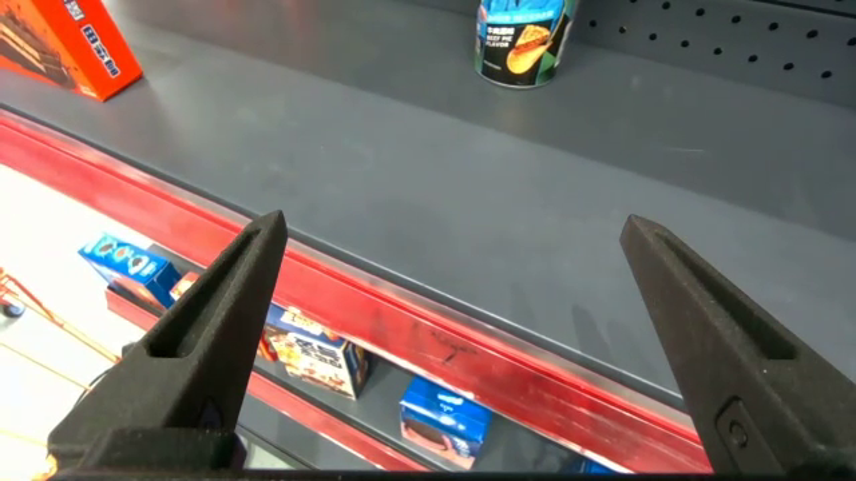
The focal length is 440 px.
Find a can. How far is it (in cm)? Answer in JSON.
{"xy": [522, 26], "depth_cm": 32.4}
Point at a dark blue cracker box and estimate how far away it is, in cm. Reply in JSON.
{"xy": [444, 420], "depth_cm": 42.2}
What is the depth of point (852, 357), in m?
0.206
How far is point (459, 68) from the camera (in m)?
0.383
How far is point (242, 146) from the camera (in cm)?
31.5
